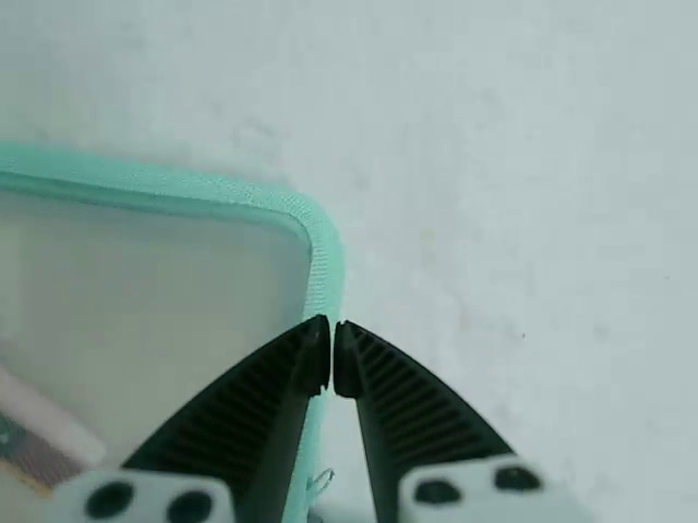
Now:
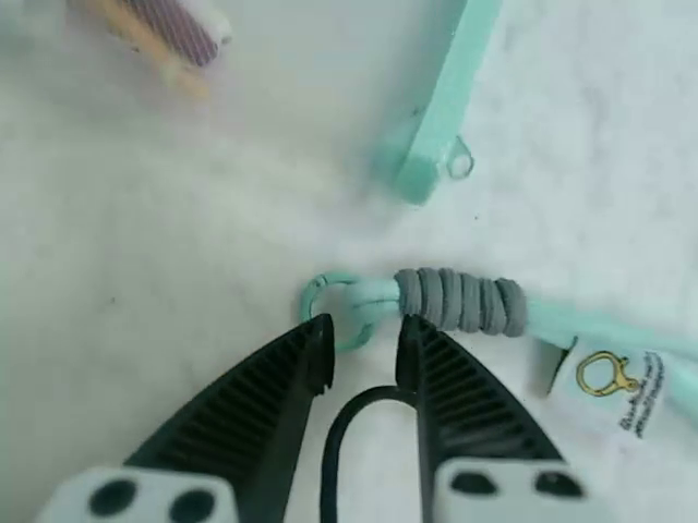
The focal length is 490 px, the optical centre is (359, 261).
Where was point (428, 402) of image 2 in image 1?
on the gripper
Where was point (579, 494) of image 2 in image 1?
on the gripper
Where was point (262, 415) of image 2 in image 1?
on the gripper
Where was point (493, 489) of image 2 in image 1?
on the gripper
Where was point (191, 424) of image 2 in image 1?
on the gripper
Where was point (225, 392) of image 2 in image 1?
on the gripper
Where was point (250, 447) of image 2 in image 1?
on the gripper
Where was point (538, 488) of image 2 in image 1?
on the gripper
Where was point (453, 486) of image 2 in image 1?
on the gripper
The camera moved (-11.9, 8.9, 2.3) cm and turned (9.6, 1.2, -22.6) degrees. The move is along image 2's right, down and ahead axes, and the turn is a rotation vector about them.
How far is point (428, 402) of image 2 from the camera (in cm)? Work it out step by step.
In image 1: it moves with the camera, so can't triangulate
Depth ≈ 10.1 cm
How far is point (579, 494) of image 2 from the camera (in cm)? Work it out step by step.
In image 1: it moves with the camera, so can't triangulate
Depth ≈ 7.9 cm
